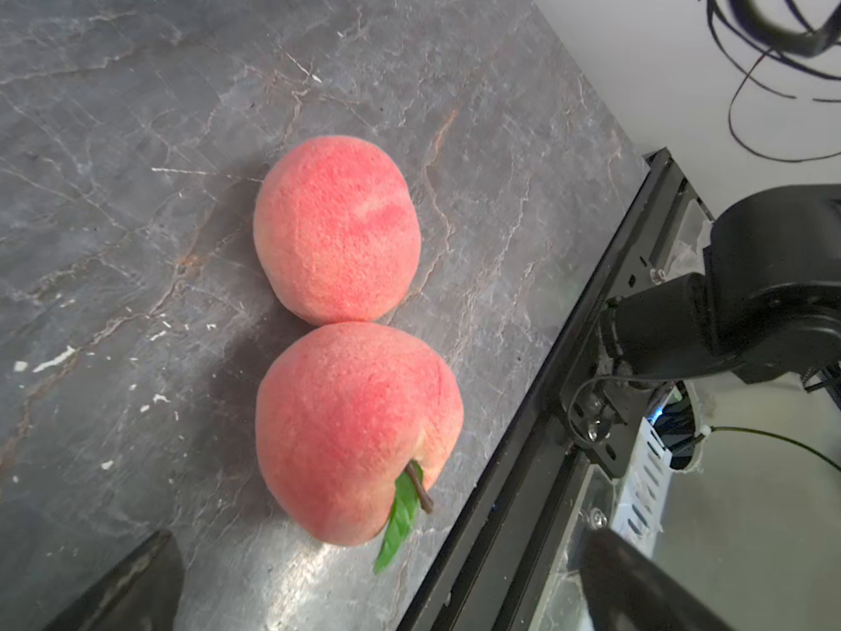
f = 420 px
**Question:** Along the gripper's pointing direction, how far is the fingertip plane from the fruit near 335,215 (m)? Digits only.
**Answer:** 0.097

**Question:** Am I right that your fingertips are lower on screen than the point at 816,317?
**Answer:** yes

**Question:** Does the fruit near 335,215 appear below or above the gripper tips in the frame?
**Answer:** above

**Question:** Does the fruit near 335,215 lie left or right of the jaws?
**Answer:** left

